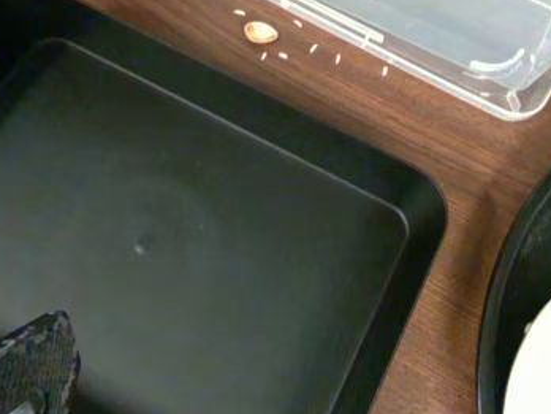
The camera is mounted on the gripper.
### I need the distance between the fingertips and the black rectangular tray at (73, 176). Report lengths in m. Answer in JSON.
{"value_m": 0.233}

